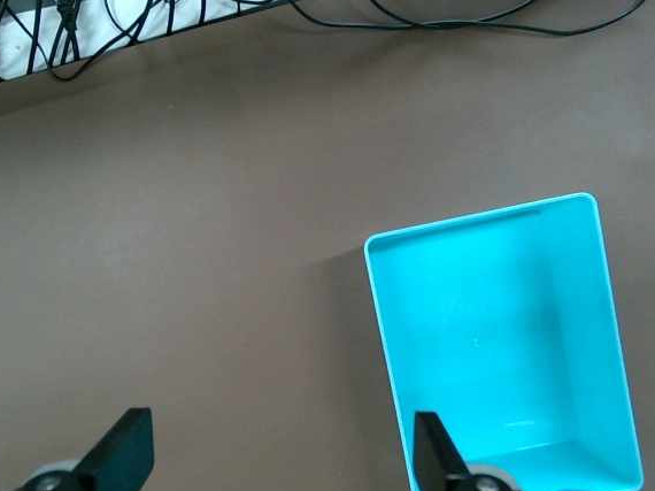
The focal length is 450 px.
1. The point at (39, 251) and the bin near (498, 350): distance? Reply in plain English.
Close to 60.4 centimeters.
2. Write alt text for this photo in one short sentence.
An empty bright blue bin sits on a brown surface below a gripper, with black cables at the top.
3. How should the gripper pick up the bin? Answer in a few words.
Grip it by the rim
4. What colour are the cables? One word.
Black
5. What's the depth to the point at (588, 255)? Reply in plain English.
I'd say 48.0 centimeters.
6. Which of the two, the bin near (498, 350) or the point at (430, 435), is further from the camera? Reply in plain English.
The bin near (498, 350) is deeper.
